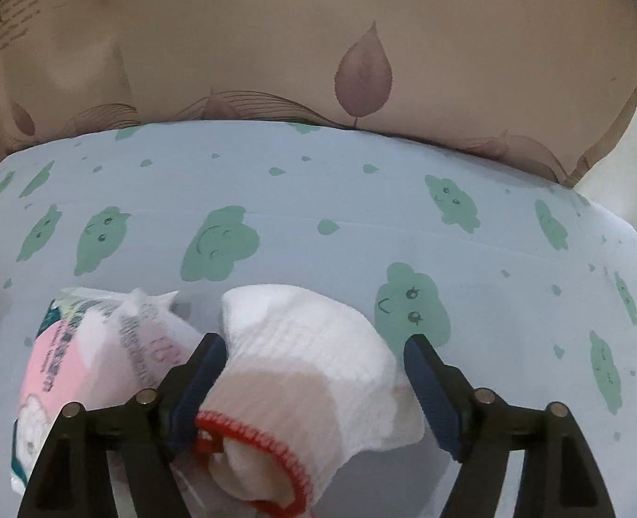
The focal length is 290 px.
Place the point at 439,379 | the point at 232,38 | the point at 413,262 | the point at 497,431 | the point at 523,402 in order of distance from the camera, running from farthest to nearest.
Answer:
the point at 232,38
the point at 413,262
the point at 523,402
the point at 439,379
the point at 497,431

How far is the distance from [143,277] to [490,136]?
1.061 feet

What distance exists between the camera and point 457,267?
17.2 centimetres

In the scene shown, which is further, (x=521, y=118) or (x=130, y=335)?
(x=521, y=118)

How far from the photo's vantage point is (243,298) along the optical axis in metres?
0.114

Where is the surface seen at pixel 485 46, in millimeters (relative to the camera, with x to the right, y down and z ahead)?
(145, -184, 167)

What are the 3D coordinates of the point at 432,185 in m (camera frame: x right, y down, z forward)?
(0.097, -0.062, 0.227)

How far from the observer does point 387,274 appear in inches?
6.46

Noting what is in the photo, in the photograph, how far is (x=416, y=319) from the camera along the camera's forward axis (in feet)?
0.480

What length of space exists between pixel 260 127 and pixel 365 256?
181mm

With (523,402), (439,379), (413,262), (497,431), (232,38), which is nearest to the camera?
(497,431)

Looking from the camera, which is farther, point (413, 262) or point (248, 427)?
point (413, 262)

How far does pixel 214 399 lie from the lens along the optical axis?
6.9 centimetres

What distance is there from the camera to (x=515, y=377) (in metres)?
0.125

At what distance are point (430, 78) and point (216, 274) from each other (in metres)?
0.239

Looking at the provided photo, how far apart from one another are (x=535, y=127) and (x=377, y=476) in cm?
32.4

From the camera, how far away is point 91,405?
0.221 ft

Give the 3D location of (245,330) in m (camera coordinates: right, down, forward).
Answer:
(-0.027, 0.026, 0.101)

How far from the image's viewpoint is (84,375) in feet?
0.248

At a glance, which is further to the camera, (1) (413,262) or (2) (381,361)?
(1) (413,262)

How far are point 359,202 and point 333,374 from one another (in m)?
0.141

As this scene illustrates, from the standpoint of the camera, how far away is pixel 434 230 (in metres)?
0.192

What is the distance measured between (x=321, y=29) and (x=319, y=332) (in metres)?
0.240
